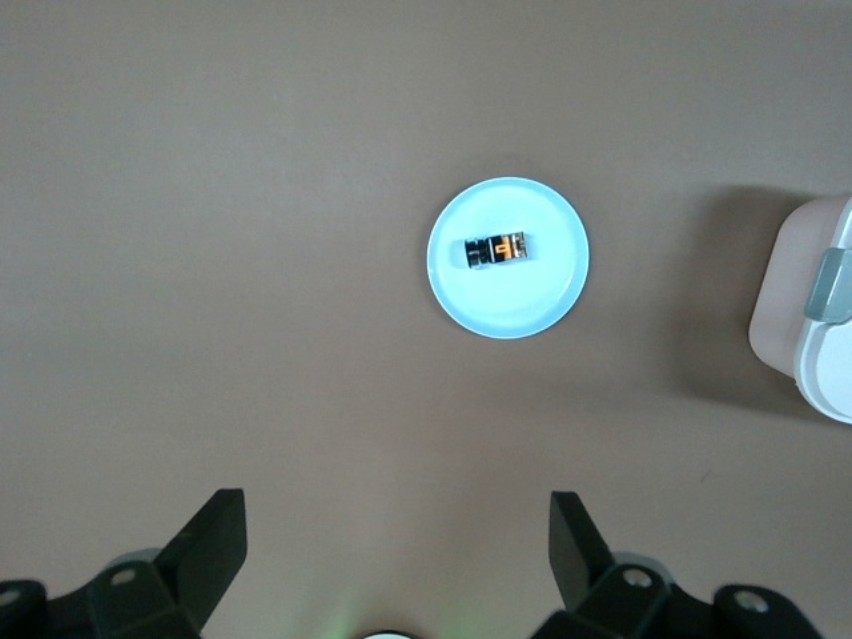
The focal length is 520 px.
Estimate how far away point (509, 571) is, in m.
0.684
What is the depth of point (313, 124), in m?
0.600
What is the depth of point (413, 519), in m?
0.679
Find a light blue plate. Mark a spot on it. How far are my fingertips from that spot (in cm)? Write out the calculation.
Where the fingertips would meet: pixel (397, 520), depth ≈ 16.4 cm
Light blue plate: pixel (510, 300), depth ≈ 61.7 cm
Ahead = object depth − fingertip depth = 61.7 − 16.4 = 45.3 cm
Right of the fingertips ≈ 10.6 cm
Down from the fingertips ≈ -9.2 cm
Total distance = √(ahead² + right² + down²) = √(45.3² + 10.6² + (-9.2)²) = 47.4 cm
